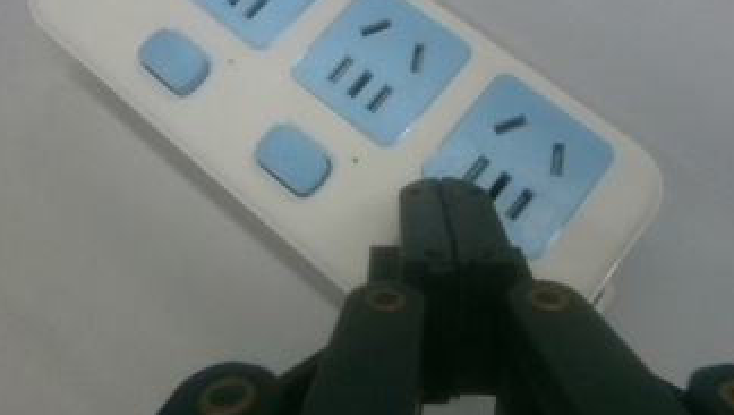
The distance between the lens and pixel [712, 332] is 0.129 m.
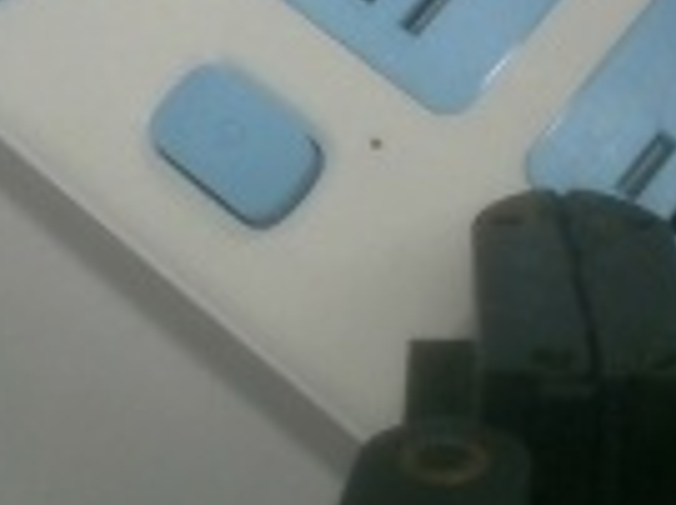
The distance between the lens and pixel [292, 347] is 0.113 m.
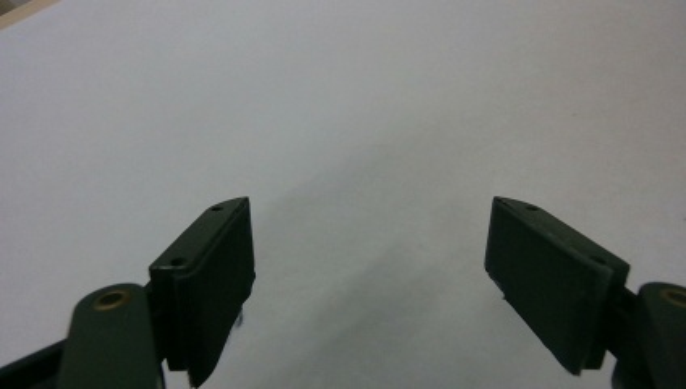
The distance between the lens and pixel [94, 127] is 0.212 m.
